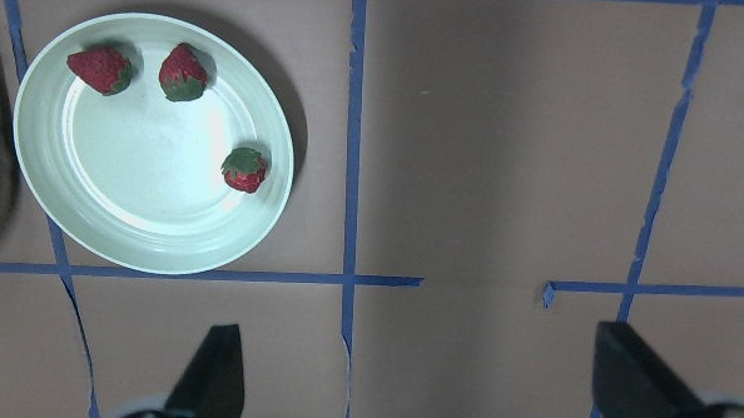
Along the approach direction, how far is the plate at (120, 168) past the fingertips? 28.1 centimetres.
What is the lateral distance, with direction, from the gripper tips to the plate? Left 20.8 centimetres.
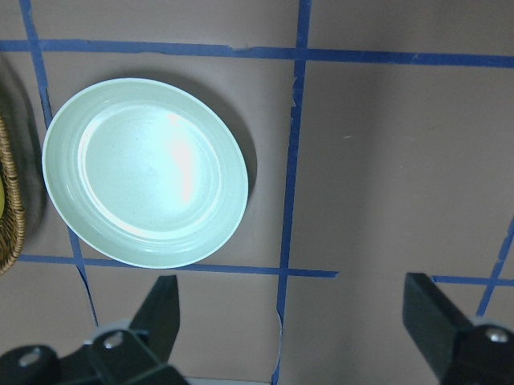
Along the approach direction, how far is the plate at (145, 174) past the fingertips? 21.9 centimetres.
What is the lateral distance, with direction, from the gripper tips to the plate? Left 13.4 centimetres.
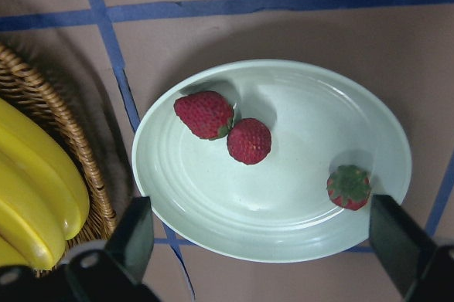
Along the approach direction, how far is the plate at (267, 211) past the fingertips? 13.6 centimetres.
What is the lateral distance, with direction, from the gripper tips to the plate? Right 1.3 centimetres.
